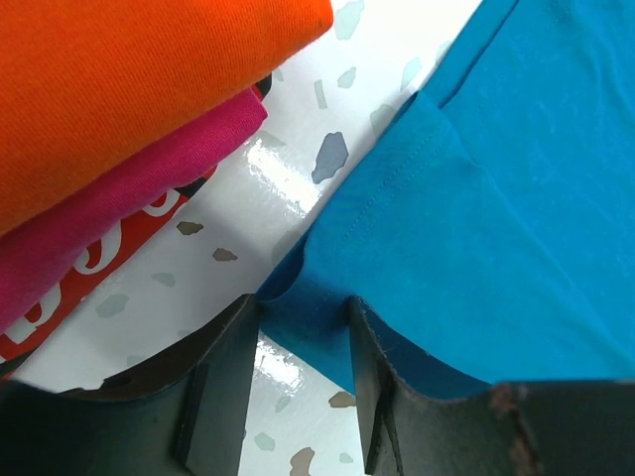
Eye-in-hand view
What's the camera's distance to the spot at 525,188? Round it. 7 inches
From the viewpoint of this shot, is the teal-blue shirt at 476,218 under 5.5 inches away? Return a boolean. false
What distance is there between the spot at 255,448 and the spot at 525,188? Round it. 7 inches
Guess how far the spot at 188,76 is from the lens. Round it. 3 inches
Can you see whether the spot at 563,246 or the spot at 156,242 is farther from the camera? the spot at 563,246
